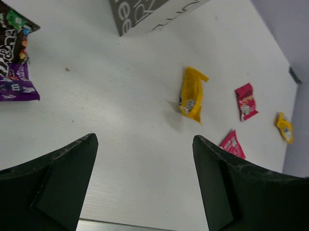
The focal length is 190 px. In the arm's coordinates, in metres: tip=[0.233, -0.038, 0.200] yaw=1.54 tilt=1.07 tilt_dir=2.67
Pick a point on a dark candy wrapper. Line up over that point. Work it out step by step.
Dark candy wrapper: pixel (12, 58)
Where the gripper would land: (75, 131)
Error right in the image ≈ -0.085 m
Error up in the image ≈ 0.093 m
Image right, in the arm's axes = (cos(yaw), sin(yaw)) = (cos(1.54), sin(1.54)) = (0.031, 1.000)
Image up, in the arm's axes = (-sin(yaw), cos(yaw)) = (-1.000, 0.031)
Move = error right × image right + error up × image up = -0.085 × (0.031, 1.000) + 0.093 × (-1.000, 0.031) = (-0.096, -0.082) m
New position = tip + move = (0.233, -0.038) + (-0.096, -0.082) = (0.137, -0.120) m
Distance to move = √((-0.096)² + (-0.082)²) = 0.126 m
Lined up to begin with (within 0.02 m)? 0.126 ≥ 0.02, so no
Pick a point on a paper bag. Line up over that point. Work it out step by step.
Paper bag: pixel (149, 14)
Where the gripper would land: (75, 131)
Error right in the image ≈ 0.071 m
Error up in the image ≈ 0.168 m
Image right, in the arm's axes = (cos(yaw), sin(yaw)) = (cos(1.54), sin(1.54)) = (0.031, 1.000)
Image up, in the arm's axes = (-sin(yaw), cos(yaw)) = (-1.000, 0.031)
Move = error right × image right + error up × image up = 0.071 × (0.031, 1.000) + 0.168 × (-1.000, 0.031) = (-0.166, 0.076) m
New position = tip + move = (0.233, -0.038) + (-0.166, 0.076) = (0.067, 0.038) m
Distance to move = √((-0.166)² + 0.076²) = 0.183 m
Lined up to begin with (within 0.02 m)? 0.183 ≥ 0.02, so no
